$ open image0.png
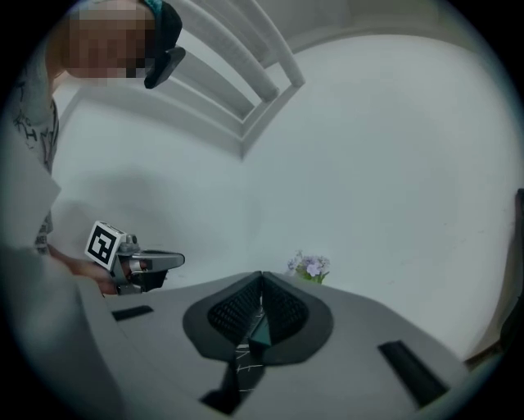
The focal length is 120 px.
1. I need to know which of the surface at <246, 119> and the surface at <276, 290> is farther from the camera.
The more distant is the surface at <246, 119>.
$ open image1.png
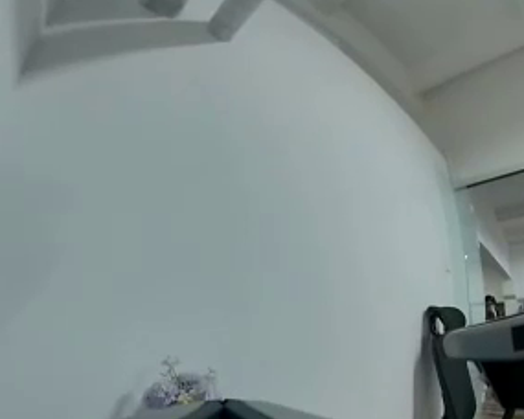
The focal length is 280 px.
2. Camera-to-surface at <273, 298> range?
Roughly 712 millimetres from the viewpoint.
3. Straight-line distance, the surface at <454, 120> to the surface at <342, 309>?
About 2810 millimetres.
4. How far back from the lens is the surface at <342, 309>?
It's about 891 millimetres away.
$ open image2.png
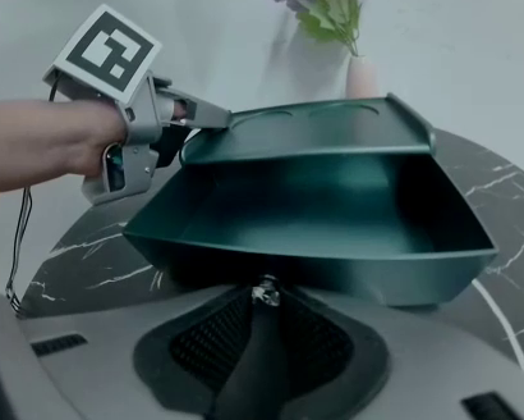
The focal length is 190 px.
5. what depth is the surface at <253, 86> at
Roughly 432 millimetres from the viewpoint.
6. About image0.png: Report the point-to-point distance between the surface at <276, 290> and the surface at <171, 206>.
523 millimetres
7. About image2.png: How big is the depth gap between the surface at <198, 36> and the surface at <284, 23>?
91 millimetres.
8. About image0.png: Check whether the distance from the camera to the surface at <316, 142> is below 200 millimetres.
No.
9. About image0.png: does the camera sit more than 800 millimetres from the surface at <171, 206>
No.
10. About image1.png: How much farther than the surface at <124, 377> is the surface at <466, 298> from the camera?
1599 millimetres more distance.
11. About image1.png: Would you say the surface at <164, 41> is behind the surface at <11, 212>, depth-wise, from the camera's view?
Yes.
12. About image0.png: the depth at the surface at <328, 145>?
Roughly 508 millimetres from the viewpoint.
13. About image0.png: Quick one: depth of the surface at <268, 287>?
About 95 millimetres.
